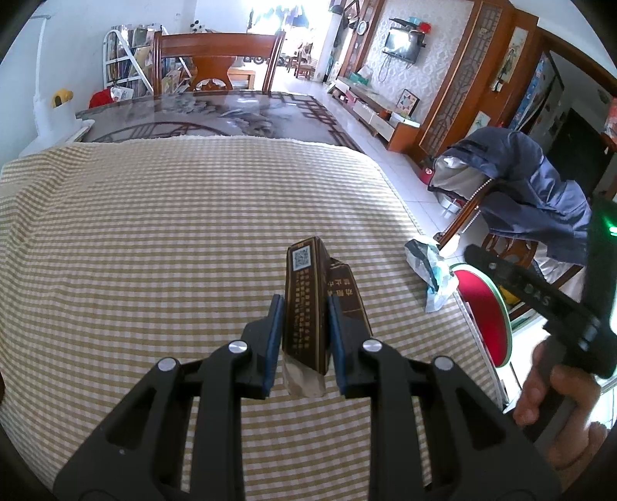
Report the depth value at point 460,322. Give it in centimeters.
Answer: Maybe 23.2 cm.
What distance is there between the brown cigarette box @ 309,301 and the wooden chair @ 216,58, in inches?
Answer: ~30.1 in
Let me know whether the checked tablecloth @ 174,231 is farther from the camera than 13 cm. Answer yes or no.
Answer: yes
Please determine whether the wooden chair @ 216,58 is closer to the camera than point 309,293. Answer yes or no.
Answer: no
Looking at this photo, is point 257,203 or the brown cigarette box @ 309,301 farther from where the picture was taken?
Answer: I think point 257,203.
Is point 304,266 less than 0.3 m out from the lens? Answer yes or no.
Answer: yes
